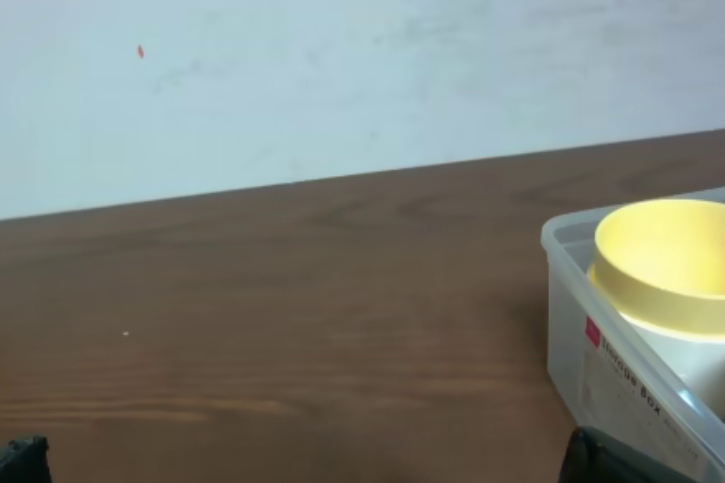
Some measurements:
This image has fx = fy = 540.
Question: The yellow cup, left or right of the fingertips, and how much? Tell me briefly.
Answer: Approximately 0.187 m right.

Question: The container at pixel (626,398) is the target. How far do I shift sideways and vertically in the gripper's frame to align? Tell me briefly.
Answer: Shift 0.133 m right and 0.069 m down.

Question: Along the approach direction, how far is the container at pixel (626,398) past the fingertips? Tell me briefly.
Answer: 0.102 m in the pointing direction.

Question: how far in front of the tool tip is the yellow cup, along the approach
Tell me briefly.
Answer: 0.153 m or so.

